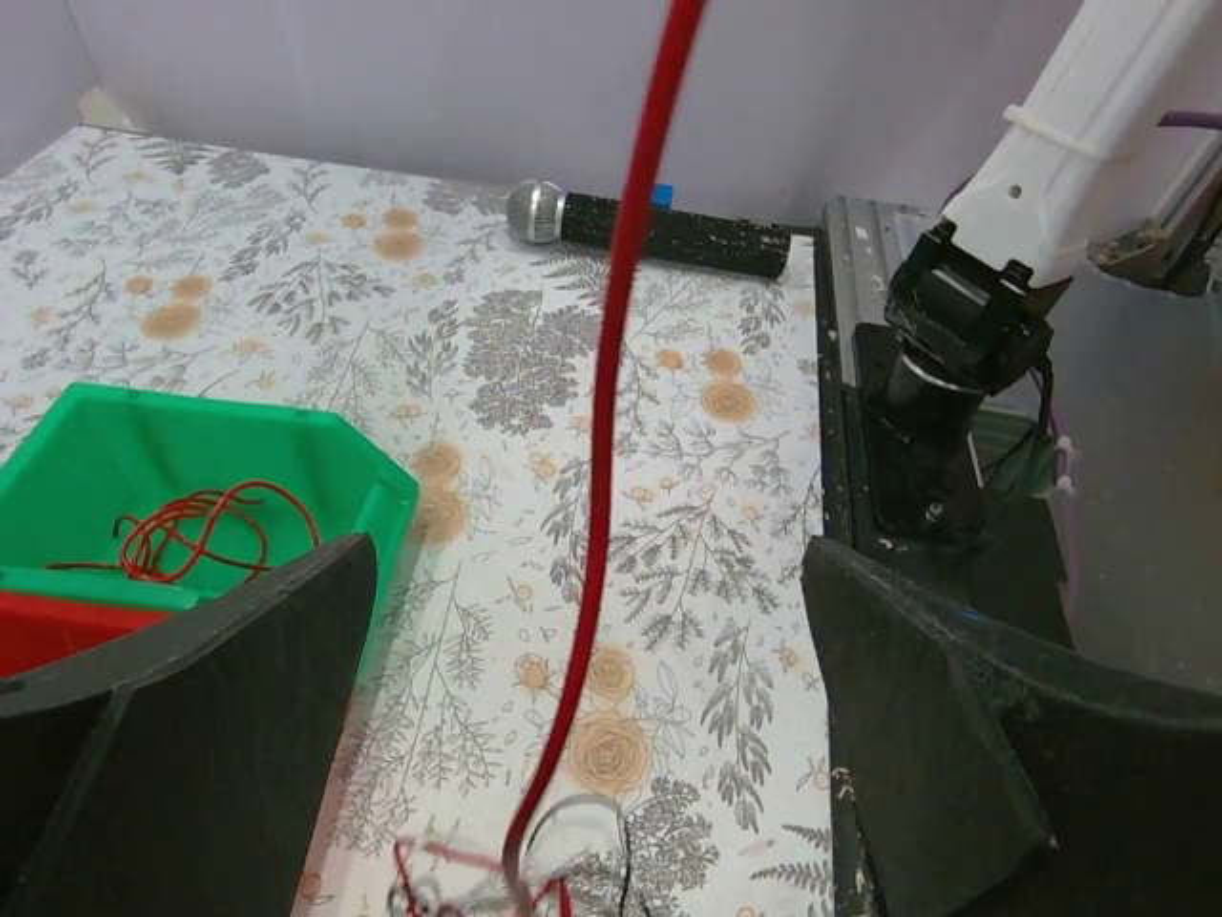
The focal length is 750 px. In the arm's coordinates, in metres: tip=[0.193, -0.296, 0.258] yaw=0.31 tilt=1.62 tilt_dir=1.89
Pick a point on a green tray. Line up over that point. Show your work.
Green tray: pixel (111, 453)
Where the gripper would land: (558, 876)
Offset right in the picture ~ -0.251 m
Offset up in the picture ~ 0.186 m
Picture right, in the arm's axes = (cos(yaw), sin(yaw)) = (cos(0.31), sin(0.31)) = (0.952, 0.305)
Picture up, in the arm's axes = (-sin(yaw), cos(yaw)) = (-0.305, 0.952)
Move = offset right * picture right + offset up * picture up = -0.251 * (0.952, 0.305) + 0.186 * (-0.305, 0.952) = (-0.296, 0.101) m
Target = tip + move = (0.193, -0.296) + (-0.296, 0.101) = (-0.103, -0.195) m
Distance to move = sqrt((-0.296)**2 + 0.101**2) = 0.313 m
Already lined up (within 0.02 m)? 0.313 >= 0.02, so no
